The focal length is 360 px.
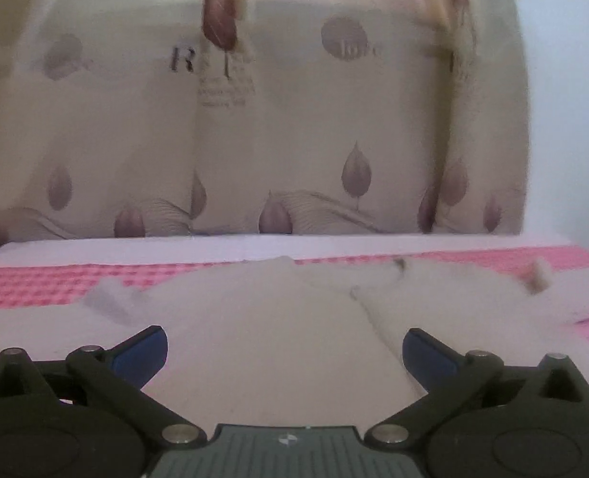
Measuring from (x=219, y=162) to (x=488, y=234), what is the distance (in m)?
0.536

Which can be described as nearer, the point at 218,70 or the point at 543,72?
the point at 218,70

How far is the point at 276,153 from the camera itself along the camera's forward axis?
0.550 meters

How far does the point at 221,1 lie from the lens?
39.7 centimetres

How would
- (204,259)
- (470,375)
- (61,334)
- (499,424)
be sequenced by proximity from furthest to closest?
(204,259), (61,334), (470,375), (499,424)

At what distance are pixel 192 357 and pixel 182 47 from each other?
0.440m

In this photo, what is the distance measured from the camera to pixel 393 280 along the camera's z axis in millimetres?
434

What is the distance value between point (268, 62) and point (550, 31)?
62.6 cm

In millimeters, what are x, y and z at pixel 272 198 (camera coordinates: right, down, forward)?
(-35, -66, 576)

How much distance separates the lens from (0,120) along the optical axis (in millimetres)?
414

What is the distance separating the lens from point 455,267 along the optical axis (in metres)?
0.463

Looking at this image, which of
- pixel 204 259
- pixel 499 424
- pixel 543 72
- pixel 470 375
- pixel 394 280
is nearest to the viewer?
pixel 499 424

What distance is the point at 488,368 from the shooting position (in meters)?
0.081

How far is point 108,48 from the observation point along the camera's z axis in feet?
1.456

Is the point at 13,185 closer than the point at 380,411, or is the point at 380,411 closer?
the point at 380,411

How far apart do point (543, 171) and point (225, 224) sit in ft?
2.198

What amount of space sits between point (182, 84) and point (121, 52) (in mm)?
117

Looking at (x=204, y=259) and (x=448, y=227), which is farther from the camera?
(x=448, y=227)

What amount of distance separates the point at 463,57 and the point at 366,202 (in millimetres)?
304

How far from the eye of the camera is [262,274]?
41.7cm

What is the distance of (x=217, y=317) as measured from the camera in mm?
330

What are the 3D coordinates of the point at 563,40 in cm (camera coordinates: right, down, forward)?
(60.7, -45.0, 54.0)

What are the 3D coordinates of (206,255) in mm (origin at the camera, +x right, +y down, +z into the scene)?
(-127, 23, 506)
